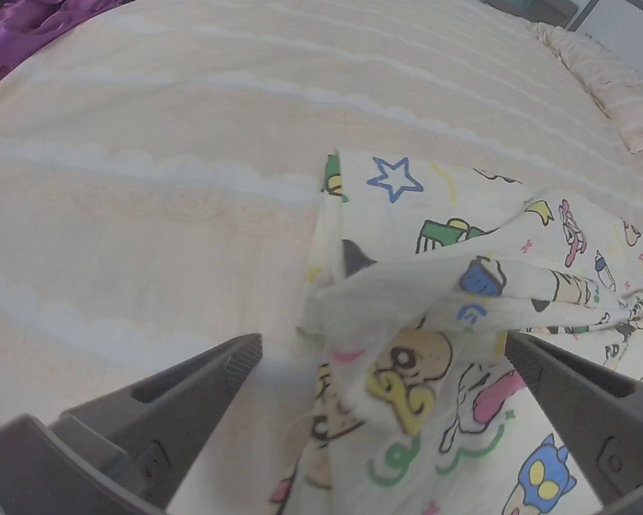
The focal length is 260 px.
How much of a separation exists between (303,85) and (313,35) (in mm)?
89

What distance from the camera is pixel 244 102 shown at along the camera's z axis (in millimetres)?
137

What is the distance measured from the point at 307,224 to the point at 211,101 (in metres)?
0.099

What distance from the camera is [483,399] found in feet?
0.291

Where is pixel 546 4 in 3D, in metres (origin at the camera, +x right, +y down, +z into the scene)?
(1.094, -1.290, 0.581)

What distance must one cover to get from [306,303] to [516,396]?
10.1 centimetres

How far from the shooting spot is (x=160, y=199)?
0.357ft

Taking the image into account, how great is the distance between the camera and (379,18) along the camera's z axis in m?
0.230

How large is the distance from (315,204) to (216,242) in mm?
46

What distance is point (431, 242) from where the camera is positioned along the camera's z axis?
110 mm

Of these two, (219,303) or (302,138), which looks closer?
(219,303)

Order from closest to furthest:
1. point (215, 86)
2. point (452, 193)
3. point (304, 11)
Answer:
1. point (452, 193)
2. point (215, 86)
3. point (304, 11)

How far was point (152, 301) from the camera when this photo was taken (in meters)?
0.095

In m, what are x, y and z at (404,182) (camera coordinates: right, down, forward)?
(0.039, -0.036, 0.115)

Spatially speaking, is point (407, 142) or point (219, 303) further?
point (407, 142)

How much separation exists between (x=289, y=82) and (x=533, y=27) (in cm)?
110.2

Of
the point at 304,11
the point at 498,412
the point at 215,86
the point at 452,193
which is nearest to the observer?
the point at 498,412

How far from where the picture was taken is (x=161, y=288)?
0.317 feet

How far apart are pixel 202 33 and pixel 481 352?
29.0cm

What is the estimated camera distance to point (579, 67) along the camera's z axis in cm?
36.8

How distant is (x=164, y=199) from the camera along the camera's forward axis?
0.359 ft

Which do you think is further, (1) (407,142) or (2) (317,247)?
(1) (407,142)

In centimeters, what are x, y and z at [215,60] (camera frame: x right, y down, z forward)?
(-8.4, -13.5, 15.1)
